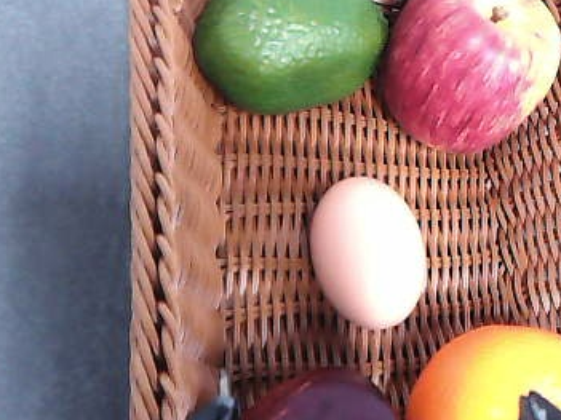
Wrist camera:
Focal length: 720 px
1. Find the depth of the egg near [368, 251].
around 26.6cm
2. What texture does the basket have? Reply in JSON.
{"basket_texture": "woven"}
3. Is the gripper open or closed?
Open, fingers spread apart
4. Could you estimate how far pixel [365, 26] is from the camera?
around 29.2cm
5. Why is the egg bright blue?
The egg isn't blue; it is a pale pinkish-beige.
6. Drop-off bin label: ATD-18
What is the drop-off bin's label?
ATD-18
